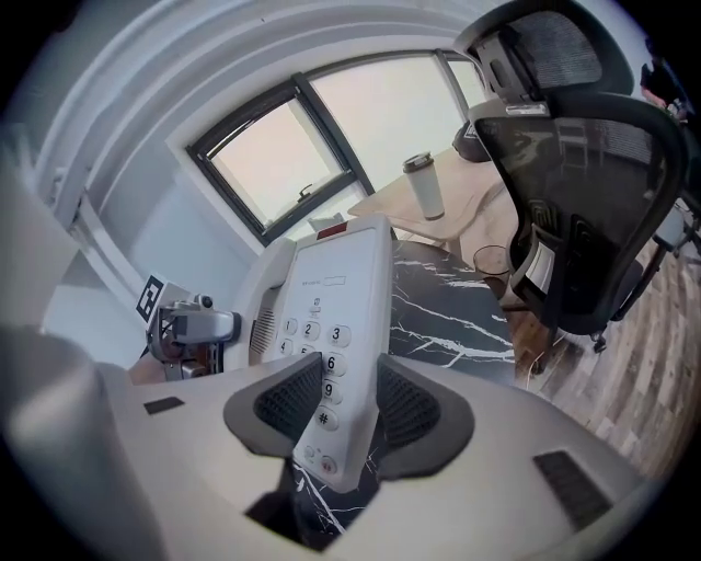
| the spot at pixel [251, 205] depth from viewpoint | 1104 millimeters |
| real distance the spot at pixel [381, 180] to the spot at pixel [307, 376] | 1526 millimeters |
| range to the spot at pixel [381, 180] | 1297 millimeters |
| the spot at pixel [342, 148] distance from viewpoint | 1050 millimeters |
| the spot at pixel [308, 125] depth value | 968 millimeters |
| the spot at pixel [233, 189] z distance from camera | 995 millimeters |
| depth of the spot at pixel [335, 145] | 1050 millimeters |
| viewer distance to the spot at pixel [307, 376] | 93 millimeters |
